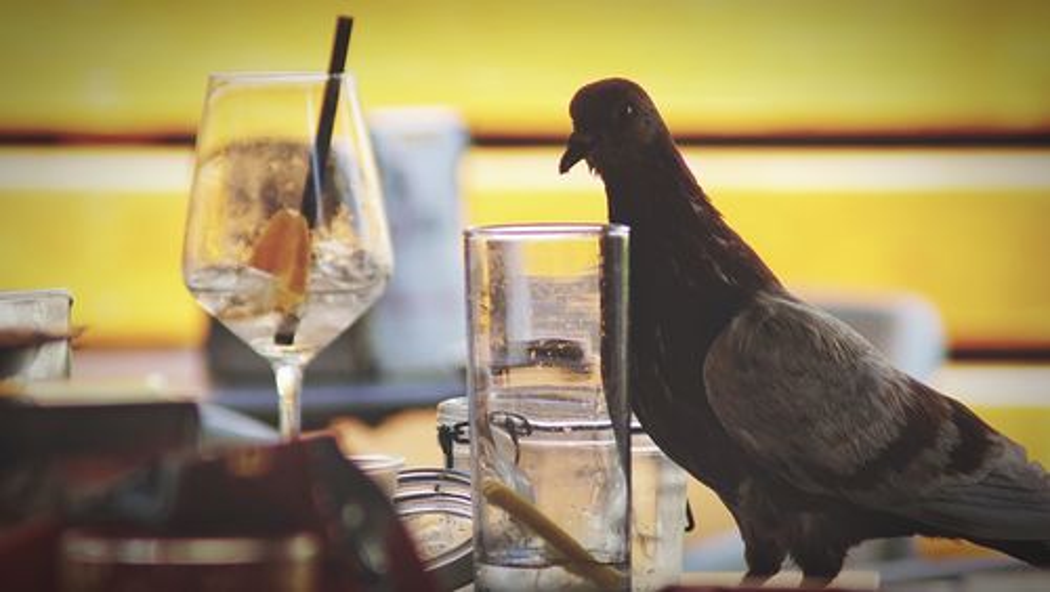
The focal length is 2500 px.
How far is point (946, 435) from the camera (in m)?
1.092
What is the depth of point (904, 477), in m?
1.089
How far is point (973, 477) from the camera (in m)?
1.089
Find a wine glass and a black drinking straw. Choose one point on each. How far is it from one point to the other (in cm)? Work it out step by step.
Wine glass: pixel (284, 217), depth ≈ 112.9 cm
Black drinking straw: pixel (320, 152), depth ≈ 113.9 cm
Difference in the image plane ≈ 3.4 cm
Depth difference = 113.9 - 112.9 = 1.0 cm
Total distance = sqrt(difference in the image plane^2 + depth difference^2) = sqrt(3.4^2 + 1.0^2) = 3.5 cm
